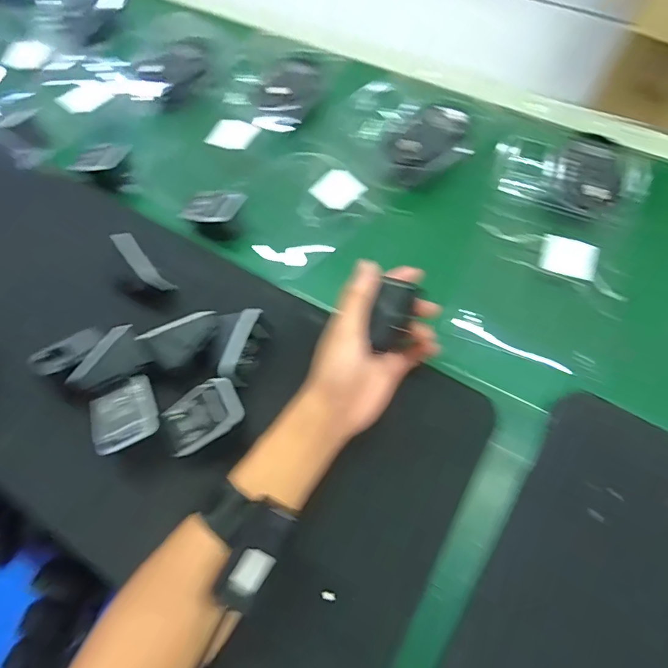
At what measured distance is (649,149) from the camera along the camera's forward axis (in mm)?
511

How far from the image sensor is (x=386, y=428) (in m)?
0.399

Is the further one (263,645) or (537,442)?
(537,442)

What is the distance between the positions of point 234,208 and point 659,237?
59.6cm

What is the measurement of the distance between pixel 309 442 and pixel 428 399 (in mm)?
123

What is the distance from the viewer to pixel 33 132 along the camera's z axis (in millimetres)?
570

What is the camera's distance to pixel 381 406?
39.0 cm

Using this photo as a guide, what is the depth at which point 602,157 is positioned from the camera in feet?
1.651

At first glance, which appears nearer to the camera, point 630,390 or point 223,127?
point 223,127

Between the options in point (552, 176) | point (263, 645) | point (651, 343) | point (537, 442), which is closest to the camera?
point (263, 645)

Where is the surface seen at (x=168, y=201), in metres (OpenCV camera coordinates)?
(-0.197, -0.158, 0.525)

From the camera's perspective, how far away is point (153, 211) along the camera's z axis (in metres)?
0.528

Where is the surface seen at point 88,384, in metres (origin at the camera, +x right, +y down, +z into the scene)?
(-0.222, 0.045, 0.397)

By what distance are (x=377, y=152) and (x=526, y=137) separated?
0.579 feet

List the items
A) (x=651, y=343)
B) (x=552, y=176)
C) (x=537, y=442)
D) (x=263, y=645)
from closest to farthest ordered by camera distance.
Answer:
1. (x=263, y=645)
2. (x=537, y=442)
3. (x=552, y=176)
4. (x=651, y=343)

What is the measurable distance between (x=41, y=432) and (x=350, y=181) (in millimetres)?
421

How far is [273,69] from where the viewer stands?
58.7cm

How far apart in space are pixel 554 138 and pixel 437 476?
418mm

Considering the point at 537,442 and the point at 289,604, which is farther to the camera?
the point at 537,442

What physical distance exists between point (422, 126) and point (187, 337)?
37.4 centimetres

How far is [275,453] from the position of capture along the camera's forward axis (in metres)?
0.347

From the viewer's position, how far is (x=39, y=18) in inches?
26.68

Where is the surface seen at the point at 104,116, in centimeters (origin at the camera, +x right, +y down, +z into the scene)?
(-30.2, -28.5, 57.8)
